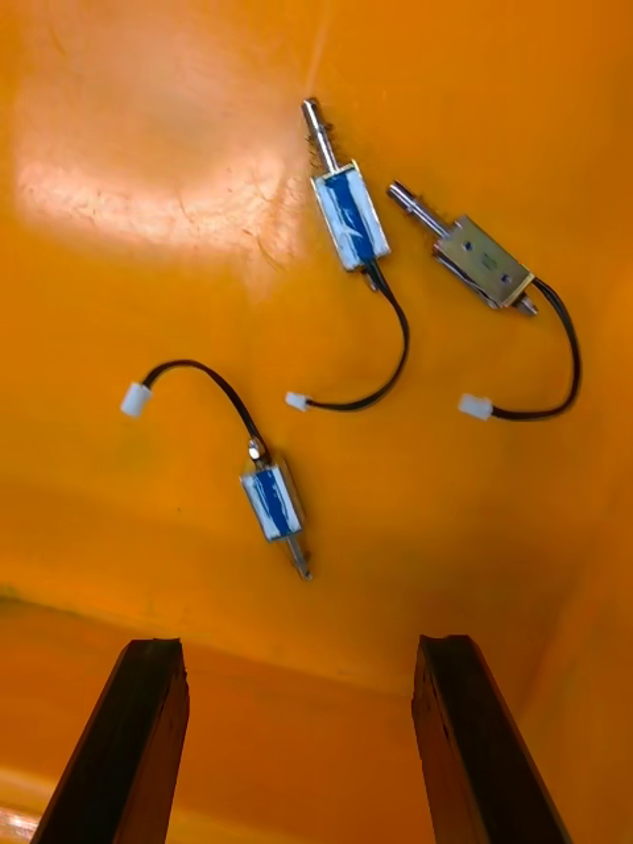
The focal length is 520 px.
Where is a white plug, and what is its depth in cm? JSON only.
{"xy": [135, 400], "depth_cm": 19.3}
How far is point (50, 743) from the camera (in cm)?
16.8
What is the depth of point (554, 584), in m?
0.205
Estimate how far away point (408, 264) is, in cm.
17.7
